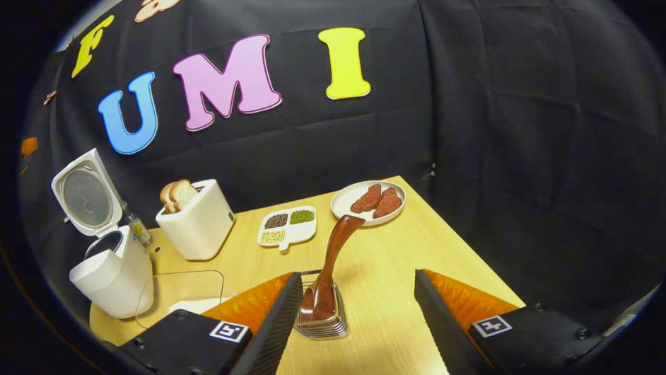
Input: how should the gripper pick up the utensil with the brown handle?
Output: close the jaws gently around the handle and lift it straight up so it doesn't knock over what's around its base.
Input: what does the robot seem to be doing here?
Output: it looks like it's reaching for the brown-handled utensil on the table, maybe as part of a kitchen task.
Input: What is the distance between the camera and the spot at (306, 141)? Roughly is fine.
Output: Around 0.76 m
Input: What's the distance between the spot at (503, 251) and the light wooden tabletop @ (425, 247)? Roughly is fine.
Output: Around 0.52 m
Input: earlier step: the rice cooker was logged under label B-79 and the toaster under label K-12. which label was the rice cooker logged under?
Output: label B-79
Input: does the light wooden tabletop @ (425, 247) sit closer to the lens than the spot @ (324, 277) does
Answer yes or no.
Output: No
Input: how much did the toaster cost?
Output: can't tell from the photo
